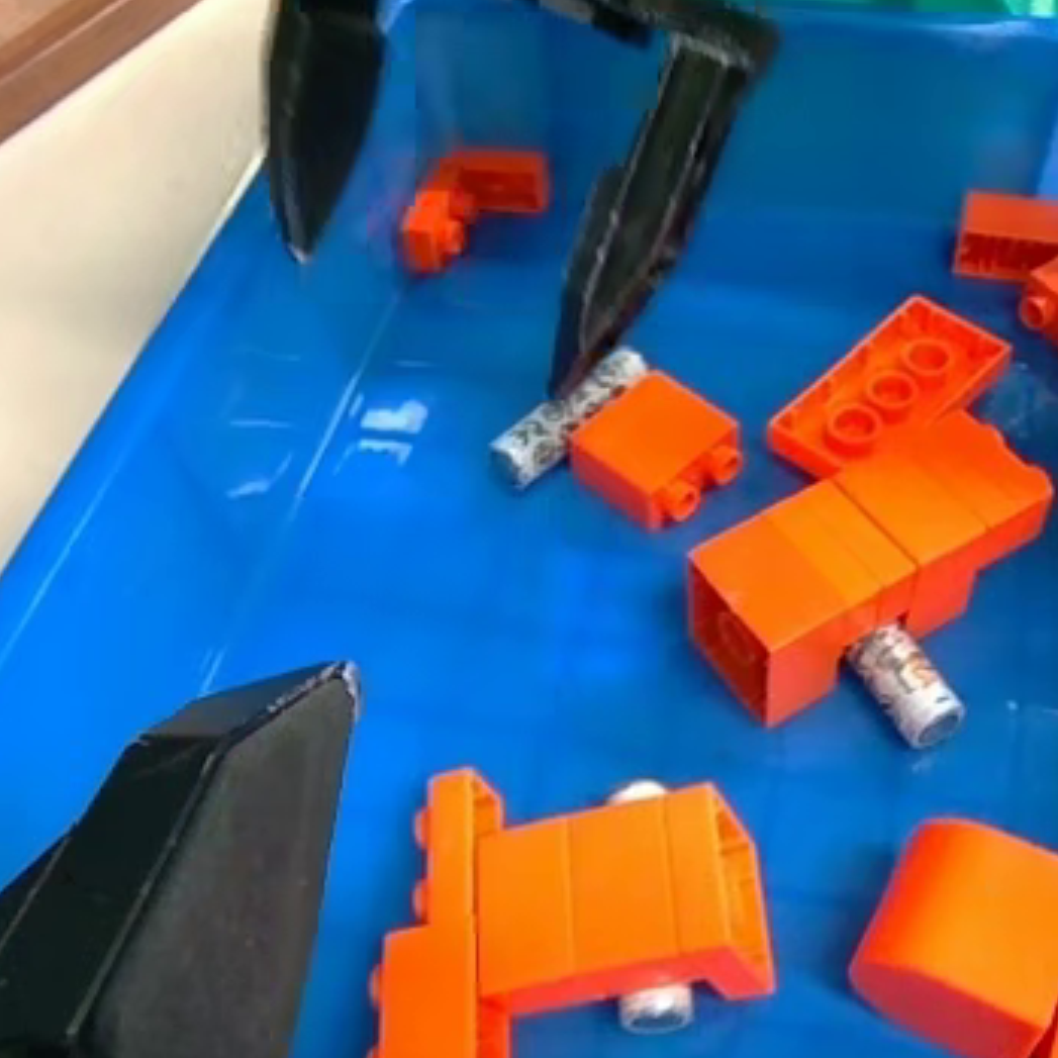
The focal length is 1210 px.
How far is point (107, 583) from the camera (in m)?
0.221
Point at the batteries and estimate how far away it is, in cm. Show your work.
Pixel: (904, 680)
Opposite edges: (868, 634), (944, 736)
Apparent span = √((944 - 868)² + (736 - 634)²) = 127 px
Actual span ≈ 2.5 cm
Distance from the camera = focal length · actual span / apparent span = 1210 · 2.5 / 127 = 23.8 cm
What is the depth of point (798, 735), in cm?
24.1
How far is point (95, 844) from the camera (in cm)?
6.9
